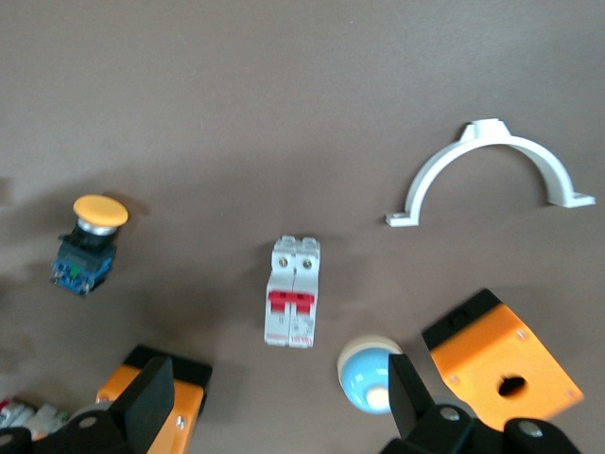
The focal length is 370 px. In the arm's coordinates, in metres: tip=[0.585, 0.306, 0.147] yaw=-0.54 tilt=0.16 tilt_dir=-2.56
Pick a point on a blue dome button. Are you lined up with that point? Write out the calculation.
Blue dome button: pixel (369, 383)
Spot straight below the gripper: (299, 271)
Offset right in the image ≈ 0.056 m
Offset up in the image ≈ -0.103 m
Image right, in the arm's axes = (cos(yaw), sin(yaw)) = (cos(-0.54), sin(-0.54)) = (0.858, -0.514)
Image up, in the arm's axes = (-sin(yaw), cos(yaw)) = (0.514, 0.858)
Move = offset right × image right + offset up × image up = 0.056 × (0.858, -0.514) + (-0.103) × (0.514, 0.858) = (-0.005, -0.117) m
Goal = tip + move = (0.585, 0.306) + (-0.005, -0.117) = (0.580, 0.189) m
Length of the move = √((-0.005)² + (-0.117)²) = 0.117 m
Lined up (within 0.02 m)? 0.117 ≥ 0.02, so no
